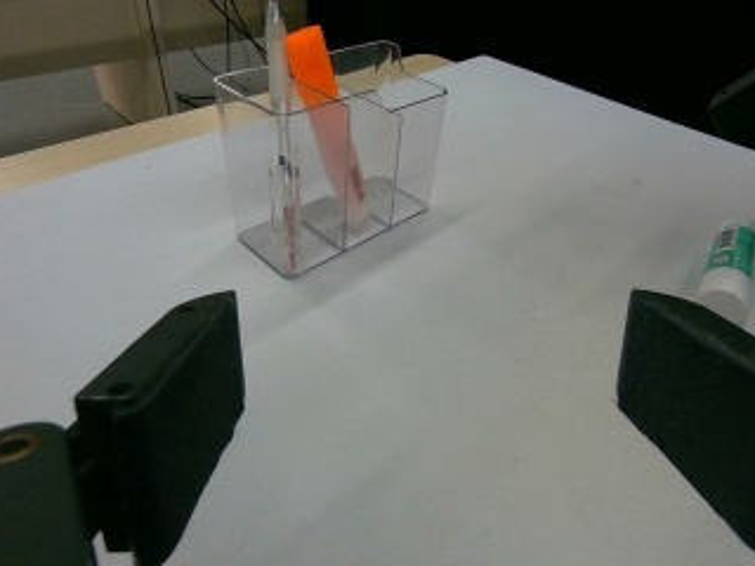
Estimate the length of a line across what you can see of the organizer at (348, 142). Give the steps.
Real size ≈ 13.5 cm
Edges: (228, 182), (440, 137)
Apparent size = √((440 − 228)² + (182 − 137)²) = 217 px
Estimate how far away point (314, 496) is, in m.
0.205
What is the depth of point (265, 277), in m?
0.304
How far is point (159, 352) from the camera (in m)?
0.073
